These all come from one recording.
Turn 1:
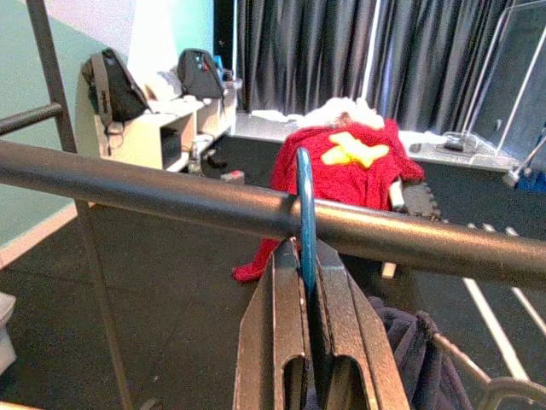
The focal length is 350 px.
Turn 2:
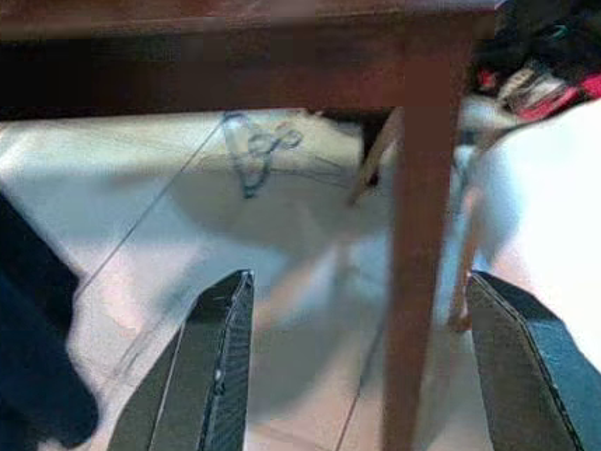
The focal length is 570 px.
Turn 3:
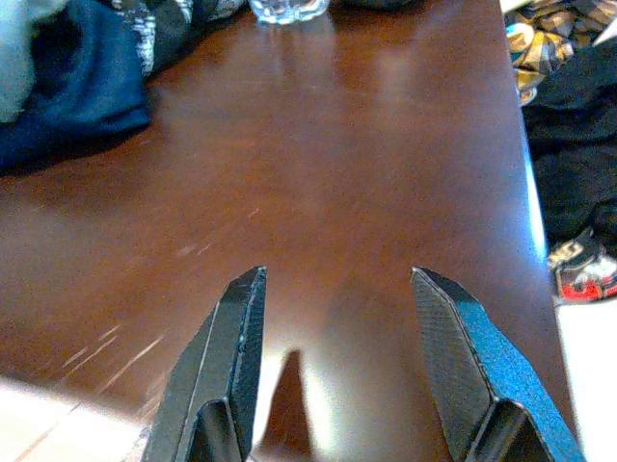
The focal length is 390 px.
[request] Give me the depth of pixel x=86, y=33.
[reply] approximately 243 mm
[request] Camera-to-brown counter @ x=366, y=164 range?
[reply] approximately 226 mm
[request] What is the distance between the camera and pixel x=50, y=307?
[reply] approximately 177 mm
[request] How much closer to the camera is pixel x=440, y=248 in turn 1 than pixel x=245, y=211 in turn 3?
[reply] 91 mm
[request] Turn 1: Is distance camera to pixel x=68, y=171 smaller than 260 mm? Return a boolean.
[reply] true
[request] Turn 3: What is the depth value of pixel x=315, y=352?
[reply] approximately 145 mm
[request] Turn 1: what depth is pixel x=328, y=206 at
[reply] approximately 124 mm
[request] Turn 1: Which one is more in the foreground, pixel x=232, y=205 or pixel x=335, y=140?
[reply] pixel x=232, y=205
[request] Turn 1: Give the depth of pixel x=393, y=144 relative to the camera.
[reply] approximately 1340 mm
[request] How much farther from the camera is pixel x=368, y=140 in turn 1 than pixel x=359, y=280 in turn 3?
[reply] 1152 mm
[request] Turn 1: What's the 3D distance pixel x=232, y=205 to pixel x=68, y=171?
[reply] approximately 68 mm
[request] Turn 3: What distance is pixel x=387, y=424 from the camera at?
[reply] approximately 124 mm
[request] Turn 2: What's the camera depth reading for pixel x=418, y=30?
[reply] approximately 333 mm
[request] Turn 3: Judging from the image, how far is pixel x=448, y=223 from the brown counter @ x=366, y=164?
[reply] approximately 62 mm
